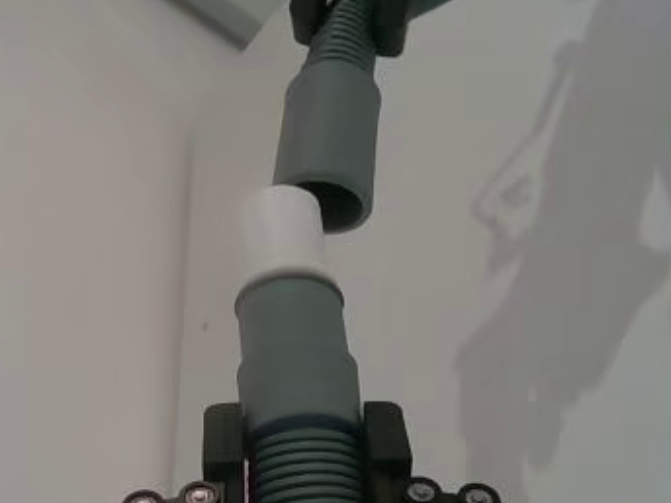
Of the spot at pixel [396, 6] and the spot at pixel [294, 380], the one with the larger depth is the spot at pixel [396, 6].
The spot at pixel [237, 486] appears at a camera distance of 14 cm.
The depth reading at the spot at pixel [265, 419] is 15 cm.
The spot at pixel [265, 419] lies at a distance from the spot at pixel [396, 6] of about 13 cm.
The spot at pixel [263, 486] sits 14 cm from the camera.
